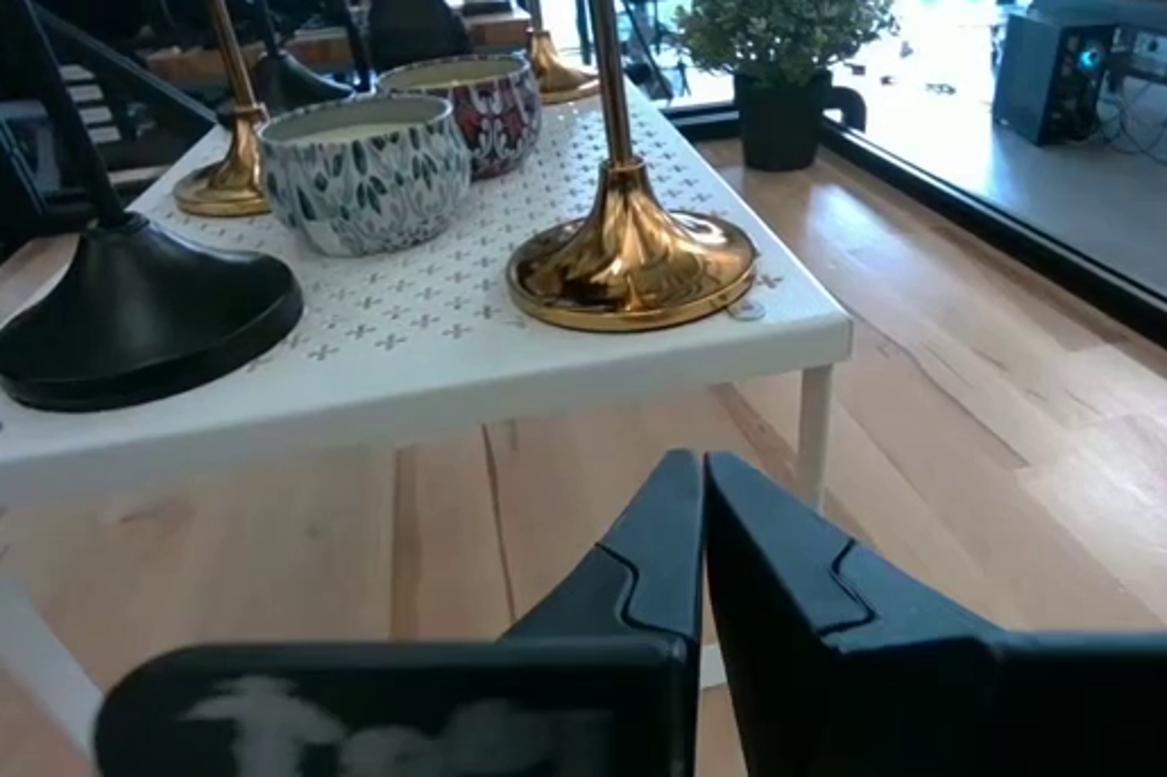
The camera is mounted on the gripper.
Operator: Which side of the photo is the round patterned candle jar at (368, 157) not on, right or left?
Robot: right
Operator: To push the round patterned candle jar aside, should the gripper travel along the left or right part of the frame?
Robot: left
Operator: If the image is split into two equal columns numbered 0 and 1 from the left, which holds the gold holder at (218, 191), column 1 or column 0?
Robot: column 0
